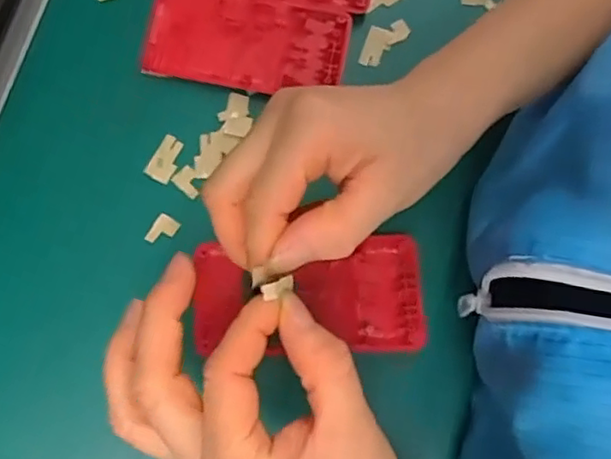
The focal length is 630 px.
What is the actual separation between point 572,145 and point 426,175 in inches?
3.23

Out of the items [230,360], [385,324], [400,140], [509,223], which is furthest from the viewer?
[385,324]

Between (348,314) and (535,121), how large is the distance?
0.458ft

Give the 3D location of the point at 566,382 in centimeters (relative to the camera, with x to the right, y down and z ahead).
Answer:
(9.5, 5.5, 24.7)

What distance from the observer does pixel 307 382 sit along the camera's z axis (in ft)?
0.741

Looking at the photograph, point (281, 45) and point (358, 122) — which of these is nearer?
point (358, 122)

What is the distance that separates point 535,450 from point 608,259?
0.269 ft

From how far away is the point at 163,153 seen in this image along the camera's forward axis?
363 millimetres

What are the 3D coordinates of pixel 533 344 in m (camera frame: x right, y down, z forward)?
(0.089, 0.044, 0.262)

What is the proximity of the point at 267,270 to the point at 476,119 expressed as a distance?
0.108 m

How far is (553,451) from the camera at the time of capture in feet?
0.832

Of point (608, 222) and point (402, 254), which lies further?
point (402, 254)

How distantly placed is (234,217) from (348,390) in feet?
0.249

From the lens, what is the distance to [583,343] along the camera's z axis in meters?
0.239

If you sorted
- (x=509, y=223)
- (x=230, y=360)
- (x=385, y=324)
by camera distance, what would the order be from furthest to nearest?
(x=385, y=324) → (x=509, y=223) → (x=230, y=360)

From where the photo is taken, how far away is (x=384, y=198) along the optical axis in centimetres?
23.8

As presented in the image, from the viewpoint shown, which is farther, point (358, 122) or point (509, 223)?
point (509, 223)

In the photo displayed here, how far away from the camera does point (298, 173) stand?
9.08 inches

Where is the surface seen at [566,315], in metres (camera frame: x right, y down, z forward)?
(0.095, 0.031, 0.243)

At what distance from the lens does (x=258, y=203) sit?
232 mm

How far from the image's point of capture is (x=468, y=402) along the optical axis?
0.366 metres

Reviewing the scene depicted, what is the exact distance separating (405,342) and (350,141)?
0.503 feet

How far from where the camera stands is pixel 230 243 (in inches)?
9.67
